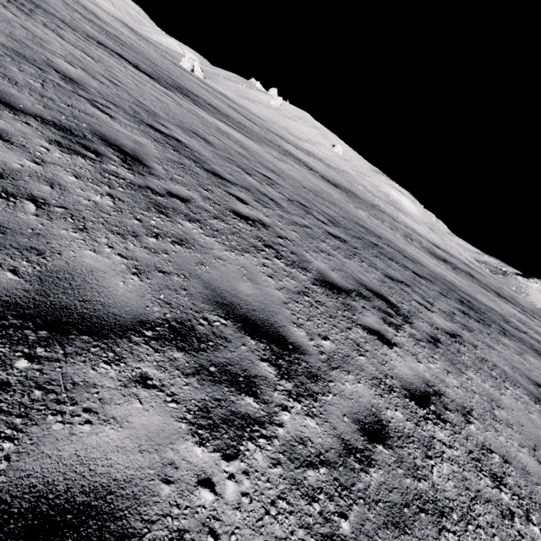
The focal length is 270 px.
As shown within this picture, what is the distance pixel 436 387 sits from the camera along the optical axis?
12.9ft

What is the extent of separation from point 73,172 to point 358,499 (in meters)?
4.34

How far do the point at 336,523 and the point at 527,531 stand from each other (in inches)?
93.5

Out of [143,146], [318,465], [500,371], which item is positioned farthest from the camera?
[500,371]

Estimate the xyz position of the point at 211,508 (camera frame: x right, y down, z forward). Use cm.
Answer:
(-30, 123, 140)

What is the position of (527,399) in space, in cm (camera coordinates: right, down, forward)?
(551, 277, 581)

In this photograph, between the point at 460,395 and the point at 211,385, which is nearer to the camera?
the point at 211,385

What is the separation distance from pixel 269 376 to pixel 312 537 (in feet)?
3.41

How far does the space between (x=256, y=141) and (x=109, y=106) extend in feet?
53.7

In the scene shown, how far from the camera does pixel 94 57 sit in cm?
1150

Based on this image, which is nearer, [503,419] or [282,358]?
[282,358]

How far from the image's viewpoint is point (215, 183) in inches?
245

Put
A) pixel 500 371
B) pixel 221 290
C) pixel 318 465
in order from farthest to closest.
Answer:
pixel 500 371 → pixel 221 290 → pixel 318 465

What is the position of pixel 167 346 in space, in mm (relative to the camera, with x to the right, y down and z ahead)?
(-775, 571, 2041)

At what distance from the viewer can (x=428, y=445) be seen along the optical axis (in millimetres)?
2770

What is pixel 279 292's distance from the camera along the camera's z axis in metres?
3.68

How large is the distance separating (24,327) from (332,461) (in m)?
2.24

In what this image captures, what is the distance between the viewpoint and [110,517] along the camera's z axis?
117cm

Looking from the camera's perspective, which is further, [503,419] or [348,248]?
[348,248]

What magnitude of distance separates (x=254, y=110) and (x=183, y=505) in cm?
7887

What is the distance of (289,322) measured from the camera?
3227 millimetres

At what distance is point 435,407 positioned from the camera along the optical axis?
11.4ft

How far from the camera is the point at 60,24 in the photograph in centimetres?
1422
